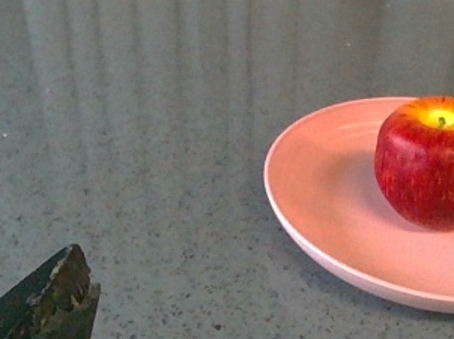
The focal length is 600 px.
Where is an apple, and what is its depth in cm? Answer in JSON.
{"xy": [442, 147], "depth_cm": 30.2}
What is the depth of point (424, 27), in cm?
64.4
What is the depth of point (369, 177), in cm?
38.0
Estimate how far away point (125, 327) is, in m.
0.277
